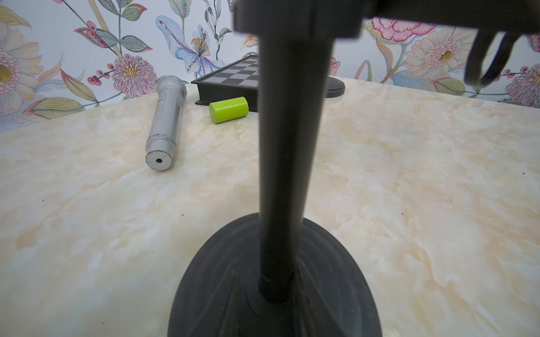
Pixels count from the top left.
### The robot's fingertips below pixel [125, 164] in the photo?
Yes.

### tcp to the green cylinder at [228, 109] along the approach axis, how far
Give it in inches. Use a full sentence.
Only counting the approach direction, the green cylinder at [228, 109] is forward of the fingertip plane by 9.6 in.

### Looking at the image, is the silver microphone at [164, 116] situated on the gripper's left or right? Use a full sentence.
To grasp the silver microphone at [164, 116], the jaws have to slide left.

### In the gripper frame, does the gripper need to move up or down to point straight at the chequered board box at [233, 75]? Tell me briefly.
You'd move up.

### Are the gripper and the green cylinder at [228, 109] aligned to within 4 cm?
No

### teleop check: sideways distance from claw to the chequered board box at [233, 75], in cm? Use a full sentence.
Measured left/right from the fingertips, the chequered board box at [233, 75] sits 6.9 cm left.

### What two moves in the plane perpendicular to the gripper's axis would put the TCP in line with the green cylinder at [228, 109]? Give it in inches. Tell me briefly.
The gripper should go 2.4 in left and 1.0 in up.

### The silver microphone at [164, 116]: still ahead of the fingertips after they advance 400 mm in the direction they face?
No

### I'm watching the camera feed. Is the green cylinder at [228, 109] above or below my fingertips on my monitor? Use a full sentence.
The green cylinder at [228, 109] appears above the fingertips in the shot.

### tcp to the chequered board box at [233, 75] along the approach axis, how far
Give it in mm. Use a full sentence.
Depth-wise, along the approach, the chequered board box at [233, 75] lies in front of the fingers by 366 mm.

